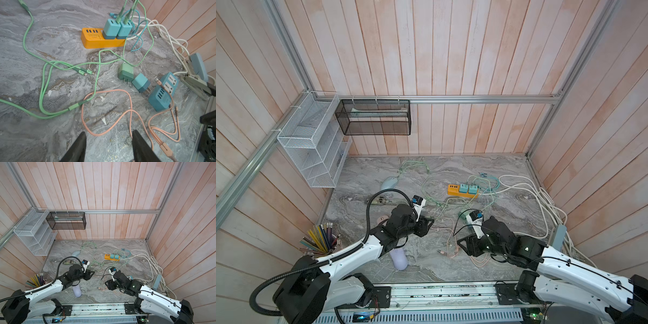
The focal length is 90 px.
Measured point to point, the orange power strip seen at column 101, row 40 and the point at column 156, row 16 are 52.8 cm apart.
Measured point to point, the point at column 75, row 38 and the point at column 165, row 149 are 35.5 cm apart.
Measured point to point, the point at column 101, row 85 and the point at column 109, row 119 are 8.5 cm apart.
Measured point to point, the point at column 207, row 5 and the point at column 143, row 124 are 59.8 cm apart.
